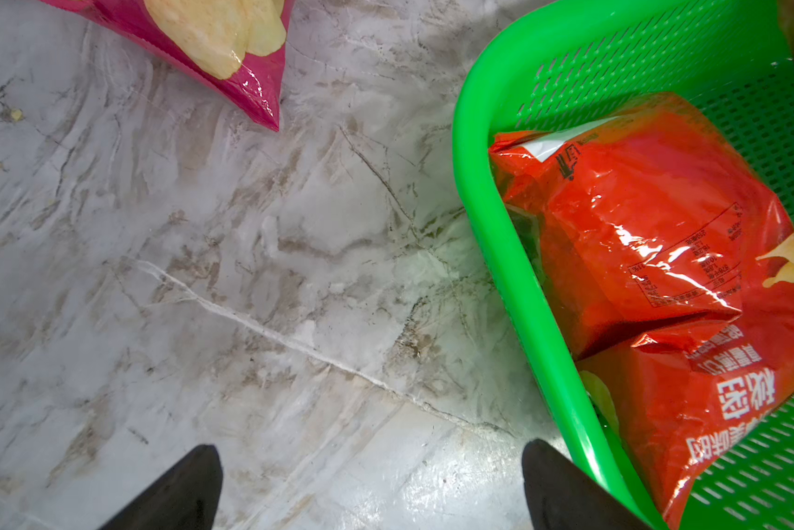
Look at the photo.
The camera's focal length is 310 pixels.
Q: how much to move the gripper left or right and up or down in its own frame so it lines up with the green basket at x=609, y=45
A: 5.0 in to the right and 4.6 in up
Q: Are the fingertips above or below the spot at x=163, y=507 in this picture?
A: Above
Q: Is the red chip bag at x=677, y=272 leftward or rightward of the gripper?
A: Right
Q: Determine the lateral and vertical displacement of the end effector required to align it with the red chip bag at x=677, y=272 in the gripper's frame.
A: 5.4 in to the right and 1.1 in up
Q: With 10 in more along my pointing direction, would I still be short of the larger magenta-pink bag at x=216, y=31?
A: Nope
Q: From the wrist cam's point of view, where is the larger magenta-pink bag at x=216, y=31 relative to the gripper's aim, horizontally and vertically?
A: 3.5 in to the left and 5.0 in up
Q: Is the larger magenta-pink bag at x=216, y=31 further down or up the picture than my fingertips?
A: Up
